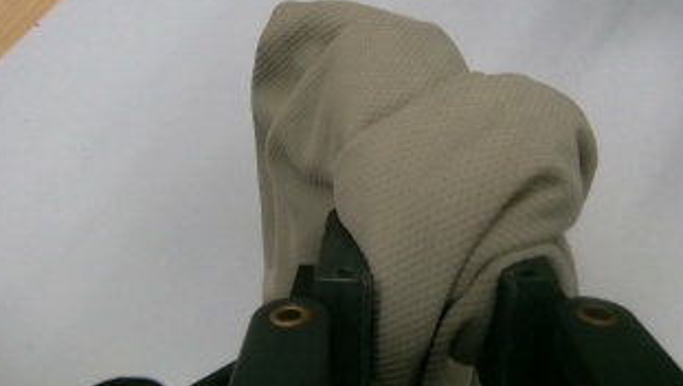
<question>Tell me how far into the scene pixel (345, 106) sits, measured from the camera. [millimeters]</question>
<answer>Around 95 mm.</answer>
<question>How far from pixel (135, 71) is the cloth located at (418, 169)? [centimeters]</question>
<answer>Around 29.2 cm.</answer>
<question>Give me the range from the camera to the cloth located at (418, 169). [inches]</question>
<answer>Around 3.3 in.</answer>
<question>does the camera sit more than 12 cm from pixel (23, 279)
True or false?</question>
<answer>True.</answer>
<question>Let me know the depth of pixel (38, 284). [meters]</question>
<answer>Around 0.280 m.</answer>
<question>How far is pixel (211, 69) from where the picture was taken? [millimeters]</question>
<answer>Around 318 mm.</answer>
